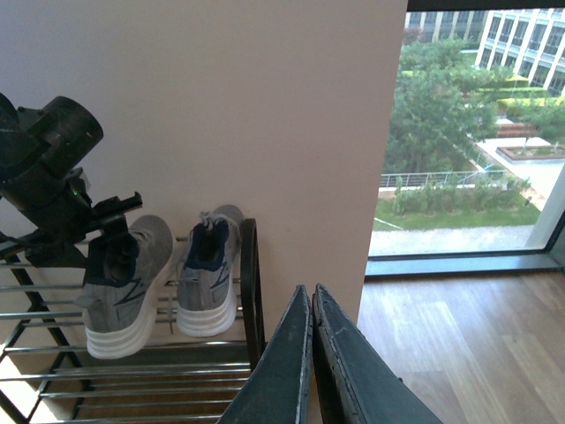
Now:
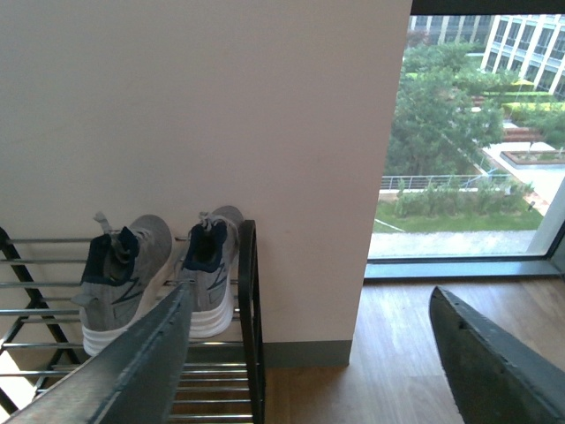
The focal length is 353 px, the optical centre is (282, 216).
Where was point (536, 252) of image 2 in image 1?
[534, 246]
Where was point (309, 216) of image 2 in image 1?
[309, 214]
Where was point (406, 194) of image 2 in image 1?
[403, 192]
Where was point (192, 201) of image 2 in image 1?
[193, 201]
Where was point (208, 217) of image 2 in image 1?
[209, 216]
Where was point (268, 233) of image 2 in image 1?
[269, 232]
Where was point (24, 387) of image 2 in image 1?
[26, 391]
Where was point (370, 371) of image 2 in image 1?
hidden
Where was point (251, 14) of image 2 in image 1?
[248, 13]
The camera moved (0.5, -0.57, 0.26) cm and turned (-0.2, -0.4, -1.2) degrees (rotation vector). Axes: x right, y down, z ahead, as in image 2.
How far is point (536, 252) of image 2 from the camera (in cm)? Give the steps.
In image 1: (534, 246)
Lens distortion: small
With the camera's turn undone = (534, 246) rotated by (0.2, 0.4, 1.2) degrees = (537, 250)
Parallax in y = 250 - 252 = -2 px, too small to triangulate
Depth by eye ~ 136.2 cm
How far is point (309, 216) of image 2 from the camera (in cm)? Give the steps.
In image 1: (309, 214)
Lens distortion: small
With the camera's turn undone = (309, 214) rotated by (0.2, 0.4, 1.2) degrees = (312, 213)
Parallax in x = 312 - 309 = 3 px, too small to triangulate
Depth by eye ~ 66.3 cm
